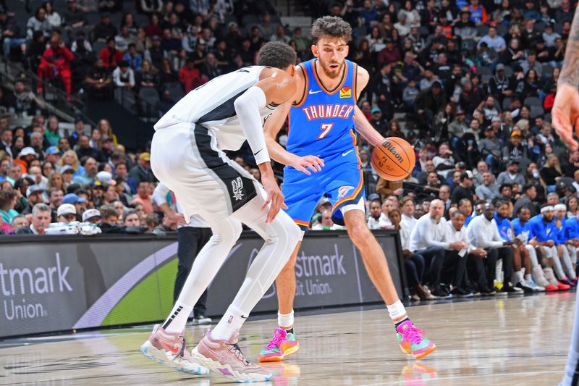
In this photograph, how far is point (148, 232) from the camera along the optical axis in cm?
1028

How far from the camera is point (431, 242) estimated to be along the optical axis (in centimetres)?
1327

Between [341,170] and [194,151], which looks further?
[341,170]

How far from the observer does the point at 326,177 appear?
6301mm

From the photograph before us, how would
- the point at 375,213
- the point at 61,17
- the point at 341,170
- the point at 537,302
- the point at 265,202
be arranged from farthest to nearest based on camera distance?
the point at 61,17 > the point at 375,213 > the point at 537,302 > the point at 341,170 > the point at 265,202

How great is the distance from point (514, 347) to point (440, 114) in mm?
14391

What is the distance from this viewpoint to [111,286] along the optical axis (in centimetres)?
963

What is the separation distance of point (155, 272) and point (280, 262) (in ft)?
17.8

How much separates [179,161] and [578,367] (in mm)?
2651

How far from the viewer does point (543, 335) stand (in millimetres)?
6395

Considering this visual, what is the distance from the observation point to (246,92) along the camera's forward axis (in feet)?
16.1

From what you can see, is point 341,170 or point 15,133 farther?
point 15,133

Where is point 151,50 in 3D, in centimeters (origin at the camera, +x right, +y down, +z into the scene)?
(-300, -311, 1880)

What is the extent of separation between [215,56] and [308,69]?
13.4 metres

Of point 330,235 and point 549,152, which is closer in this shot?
point 330,235

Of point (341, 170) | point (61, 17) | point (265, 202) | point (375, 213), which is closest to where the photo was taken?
point (265, 202)

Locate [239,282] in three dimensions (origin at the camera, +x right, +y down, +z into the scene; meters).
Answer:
(-0.62, 1.13, 10.86)

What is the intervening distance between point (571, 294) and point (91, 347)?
27.0ft

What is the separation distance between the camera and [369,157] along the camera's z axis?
17.4 metres

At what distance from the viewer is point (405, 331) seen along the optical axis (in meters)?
5.65

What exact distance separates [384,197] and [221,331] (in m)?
11.1

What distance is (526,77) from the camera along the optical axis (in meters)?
21.9

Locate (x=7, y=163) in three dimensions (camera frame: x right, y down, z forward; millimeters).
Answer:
(-3973, -418, 12164)
